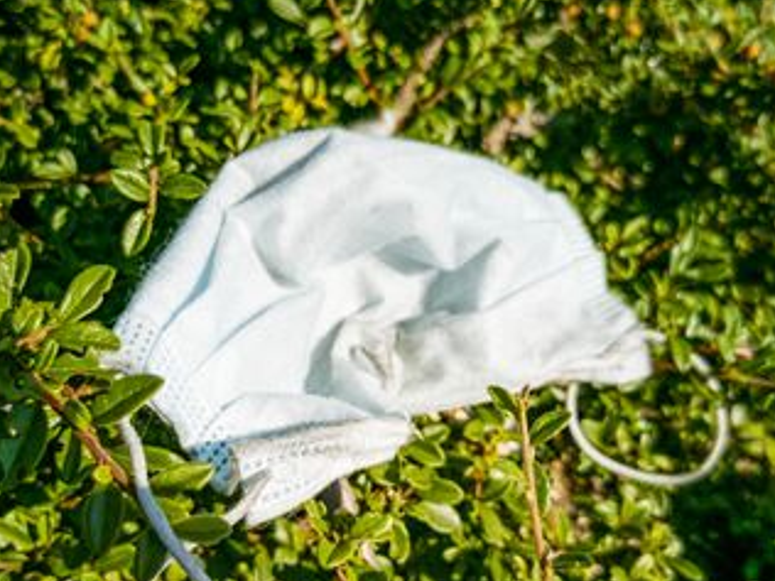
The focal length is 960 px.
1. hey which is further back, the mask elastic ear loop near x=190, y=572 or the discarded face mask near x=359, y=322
Between the discarded face mask near x=359, y=322 and the mask elastic ear loop near x=190, y=572, the one that lies farther from the camera is the discarded face mask.
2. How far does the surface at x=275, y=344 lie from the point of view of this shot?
The surface at x=275, y=344 has a depth from the camera of 31.3 centimetres.
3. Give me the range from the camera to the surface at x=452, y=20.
The camera sees the surface at x=452, y=20 at a depth of 42.9 centimetres.
